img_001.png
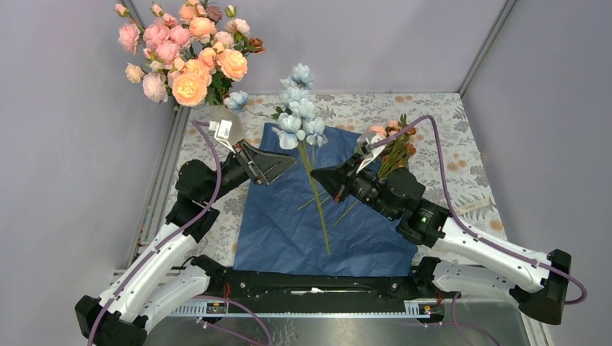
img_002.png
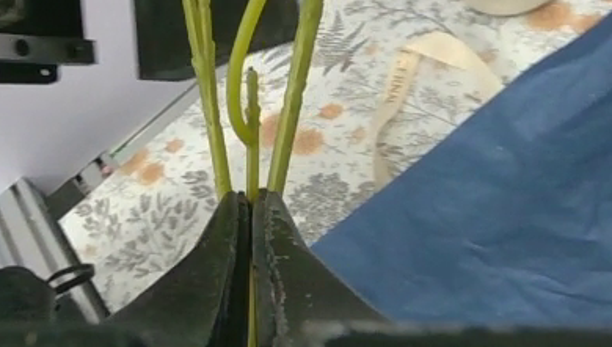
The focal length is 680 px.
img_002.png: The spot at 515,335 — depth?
Approx. 3.5 cm.
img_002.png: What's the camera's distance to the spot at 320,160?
Approx. 60.8 cm.
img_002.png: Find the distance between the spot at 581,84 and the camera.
Approx. 52.0 cm.
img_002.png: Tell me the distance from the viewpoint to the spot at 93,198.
Approx. 70.2 cm.
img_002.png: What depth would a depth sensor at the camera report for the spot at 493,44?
Approx. 61.0 cm.
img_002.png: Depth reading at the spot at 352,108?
Approx. 63.2 cm.
